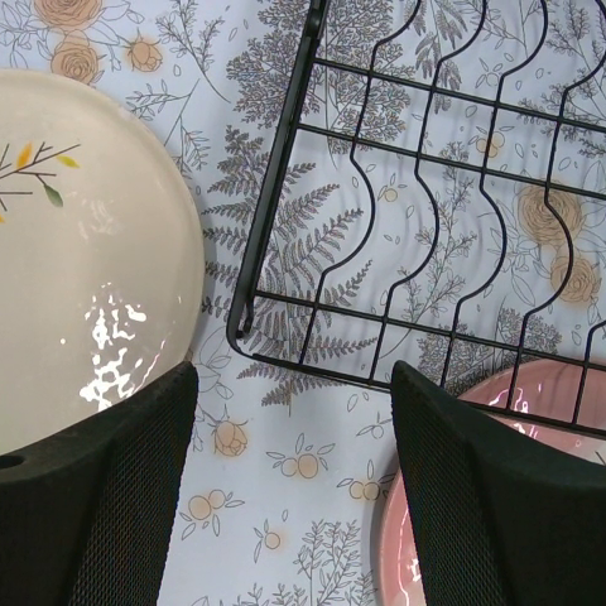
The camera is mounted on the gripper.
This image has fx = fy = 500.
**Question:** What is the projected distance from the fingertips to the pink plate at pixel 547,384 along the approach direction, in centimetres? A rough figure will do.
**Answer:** approximately 6 cm

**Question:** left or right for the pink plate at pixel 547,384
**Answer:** right

